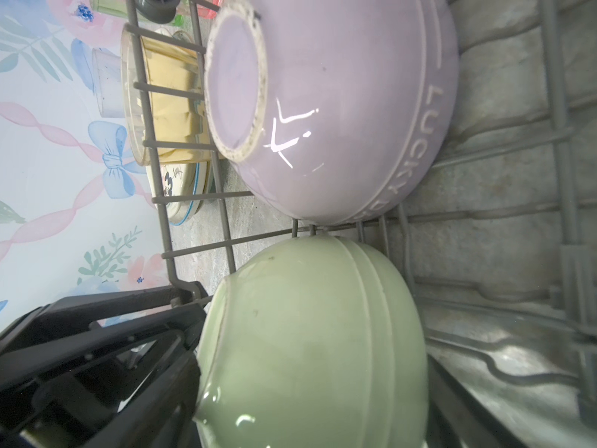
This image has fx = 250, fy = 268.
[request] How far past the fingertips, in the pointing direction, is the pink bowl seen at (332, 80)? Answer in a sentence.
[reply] Depth-wise, along the approach, the pink bowl seen at (332, 80) lies in front of the fingers by 23 millimetres.
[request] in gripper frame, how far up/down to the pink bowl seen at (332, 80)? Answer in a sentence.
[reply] In the tool frame, the vertical correction needed to align with the pink bowl seen at (332, 80) is 90 millimetres up.
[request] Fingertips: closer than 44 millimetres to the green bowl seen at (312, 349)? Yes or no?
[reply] Yes.
